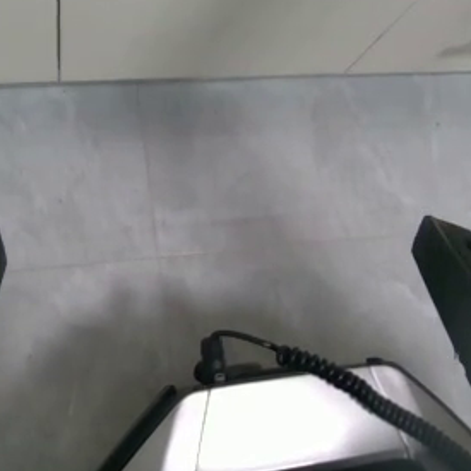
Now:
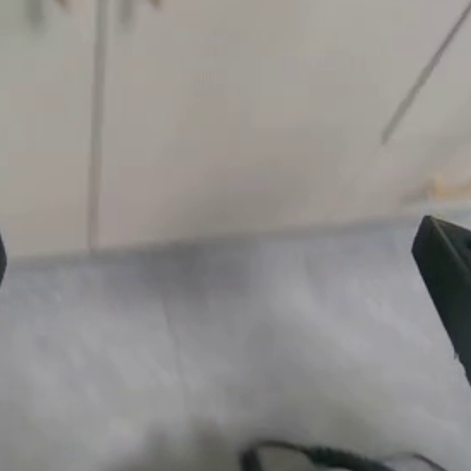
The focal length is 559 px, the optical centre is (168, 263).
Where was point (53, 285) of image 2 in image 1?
[17, 110]
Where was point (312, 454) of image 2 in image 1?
[278, 352]
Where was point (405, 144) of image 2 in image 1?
out of view
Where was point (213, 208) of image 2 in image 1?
[212, 39]
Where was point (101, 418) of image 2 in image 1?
[63, 270]
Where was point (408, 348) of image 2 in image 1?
[407, 223]
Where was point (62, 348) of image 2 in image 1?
[23, 187]
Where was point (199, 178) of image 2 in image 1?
[198, 2]
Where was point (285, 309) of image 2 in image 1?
[281, 164]
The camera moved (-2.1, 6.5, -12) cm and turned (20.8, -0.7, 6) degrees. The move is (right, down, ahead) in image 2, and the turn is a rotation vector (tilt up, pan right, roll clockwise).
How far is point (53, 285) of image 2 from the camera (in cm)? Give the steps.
Match in image 1: (17, 110)
Lens distortion: small
Corrected for the turn = (17, 110) rotated by (-20.8, 0.7, -6) degrees = (24, 332)
Parallax in y = 332 - 285 = 47 px
Pixels from centre = 332 - 263 = 69 px
Depth = (focal length * move down - pixels from centre * move ahead) / parallax = (559 * 6.5 - 69 * (-12)) / 47 = (3633.5 - (-828)) / 47 = 4461.5 / 47 = 94.9 cm
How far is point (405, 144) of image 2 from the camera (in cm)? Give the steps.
Match in image 1: out of view, so can't triangulate
Depth ≈ 84.8 cm
